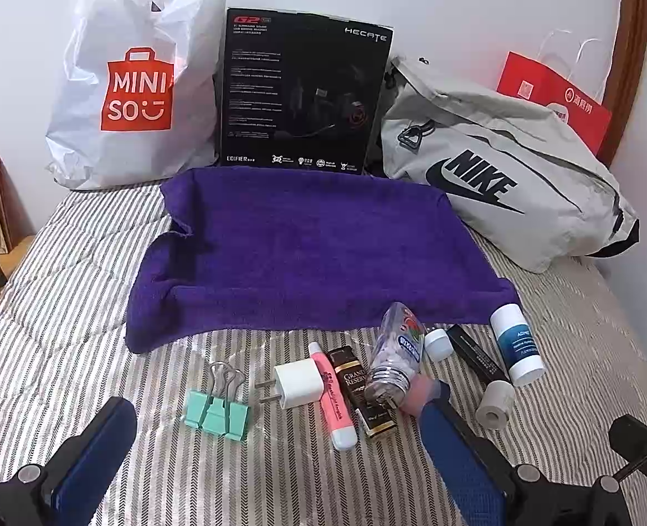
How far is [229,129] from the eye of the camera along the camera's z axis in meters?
0.428

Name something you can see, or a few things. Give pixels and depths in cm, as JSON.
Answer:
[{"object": "white charger plug", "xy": [298, 385], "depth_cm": 20.8}, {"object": "small black-and-gold box", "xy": [358, 397], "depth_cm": 22.8}, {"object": "white shopping bag", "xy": [135, 96], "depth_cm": 30.9}, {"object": "black box", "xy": [304, 96], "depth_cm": 41.4}, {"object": "green binder clip", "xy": [218, 412], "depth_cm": 19.5}]

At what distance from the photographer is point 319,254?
33.9cm

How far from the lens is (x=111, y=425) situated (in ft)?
0.243

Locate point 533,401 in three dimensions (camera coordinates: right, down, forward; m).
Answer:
(0.197, 0.117, 0.249)

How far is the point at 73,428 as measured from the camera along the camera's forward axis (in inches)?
6.38

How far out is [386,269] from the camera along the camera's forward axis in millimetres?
341

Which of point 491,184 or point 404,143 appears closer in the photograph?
point 491,184

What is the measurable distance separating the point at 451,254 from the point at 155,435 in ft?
1.157

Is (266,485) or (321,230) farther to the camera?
(321,230)

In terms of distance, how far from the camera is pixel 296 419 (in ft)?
0.681

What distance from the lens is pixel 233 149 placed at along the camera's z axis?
1.467 ft

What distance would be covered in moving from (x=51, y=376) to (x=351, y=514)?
23.5cm

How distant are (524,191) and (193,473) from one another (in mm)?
452

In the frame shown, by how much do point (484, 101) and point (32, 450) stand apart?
593 millimetres

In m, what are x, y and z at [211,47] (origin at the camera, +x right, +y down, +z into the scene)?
(-0.122, -0.263, 0.333)

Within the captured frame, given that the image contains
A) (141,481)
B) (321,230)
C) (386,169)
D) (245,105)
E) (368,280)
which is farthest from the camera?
(386,169)

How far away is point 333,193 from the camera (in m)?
0.421
